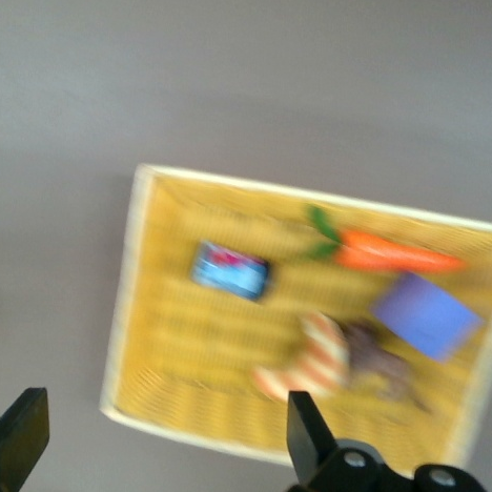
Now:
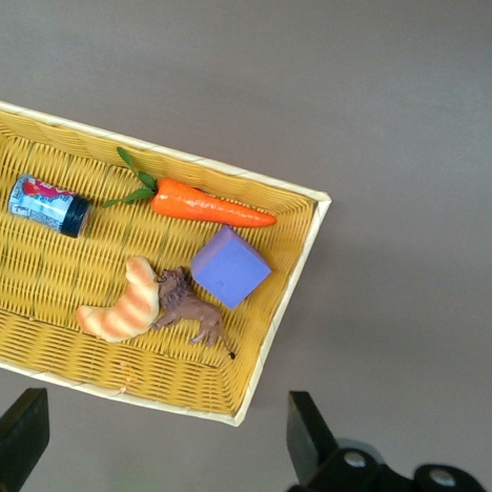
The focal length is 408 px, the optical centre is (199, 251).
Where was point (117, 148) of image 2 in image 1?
[306, 206]
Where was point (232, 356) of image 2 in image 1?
[423, 410]
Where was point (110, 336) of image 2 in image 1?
hidden
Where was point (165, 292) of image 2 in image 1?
[352, 348]
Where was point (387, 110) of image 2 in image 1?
out of view
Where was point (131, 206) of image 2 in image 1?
[307, 261]
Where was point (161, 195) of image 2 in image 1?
[347, 247]
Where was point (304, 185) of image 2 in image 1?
[486, 222]
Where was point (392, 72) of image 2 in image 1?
out of view
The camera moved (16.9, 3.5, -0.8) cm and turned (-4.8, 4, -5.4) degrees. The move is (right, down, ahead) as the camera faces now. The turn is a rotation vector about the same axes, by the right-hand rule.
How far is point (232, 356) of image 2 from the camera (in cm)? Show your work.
Same point in image 1: (423, 410)
Lens distortion: small
With the camera's turn undone = (423, 410) rotated by (4.8, -4, 5.4) degrees = (368, 385)
Disparity in x = 368 - 232 = 136 px
Pixels from centre = 368 - 199 = 169 px
Depth = (focal length * move right - pixels from centre * move ahead) / disparity = (408 * 16.9 - 169 * (-0.8)) / 136 = (6895.2 - (-135.2)) / 136 = 7030.4 / 136 = 51.7 cm
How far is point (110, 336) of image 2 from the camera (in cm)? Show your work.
Same point in image 1: hidden, so can't triangulate
Depth by eye: about 48.7 cm
